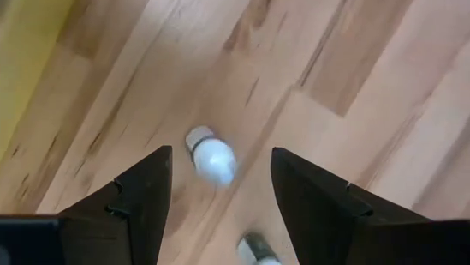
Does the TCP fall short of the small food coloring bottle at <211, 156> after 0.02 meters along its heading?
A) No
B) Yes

A) No

